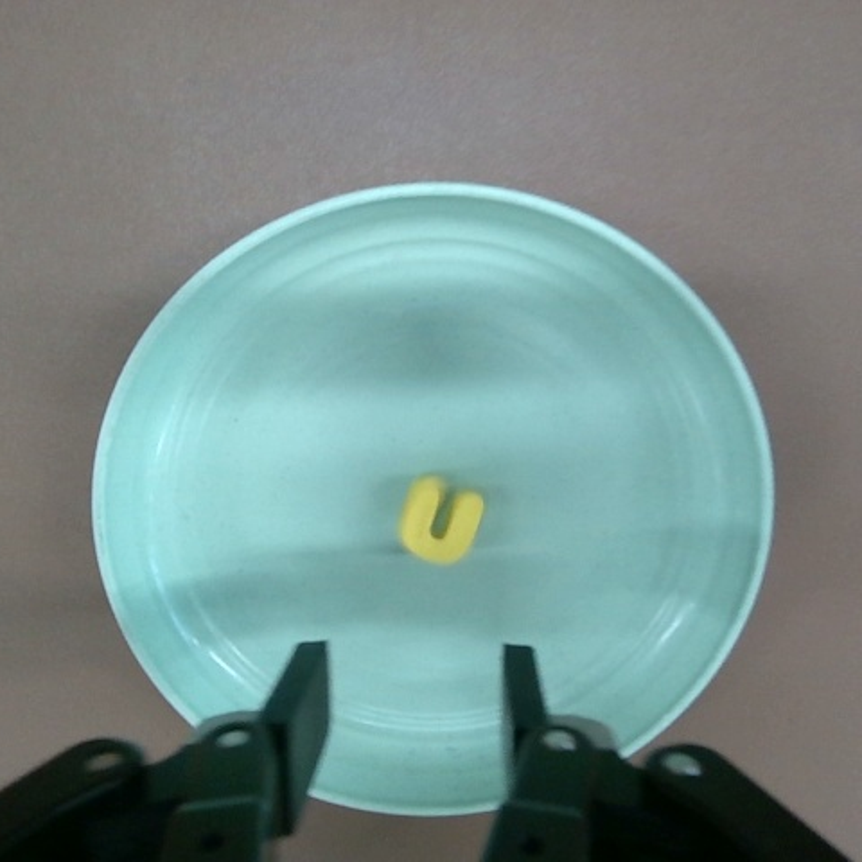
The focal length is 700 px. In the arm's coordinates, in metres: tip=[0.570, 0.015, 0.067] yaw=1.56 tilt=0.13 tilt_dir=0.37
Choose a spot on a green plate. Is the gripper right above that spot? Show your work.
Green plate: pixel (602, 361)
Going straight down, the gripper lands at: (419, 566)
Offset right in the picture ≈ 0.058 m
Offset up in the picture ≈ 0.067 m
Picture right, in the arm's axes = (cos(yaw), sin(yaw)) = (cos(1.56), sin(1.56)) = (0.011, 1.000)
Picture up, in the arm's axes = (-sin(yaw), cos(yaw)) = (-1.000, 0.011)
Move = offset right * picture right + offset up * picture up = 0.058 * (0.011, 1.000) + 0.067 * (-1.000, 0.011) = (-0.066, 0.059) m
New position = tip + move = (0.570, 0.015) + (-0.066, 0.059) = (0.504, 0.074) m
Distance to move = sqrt((-0.066)^2 + 0.059^2) = 0.089 m
Lined up (within 0.02 m)? 0.089 >= 0.02, so no
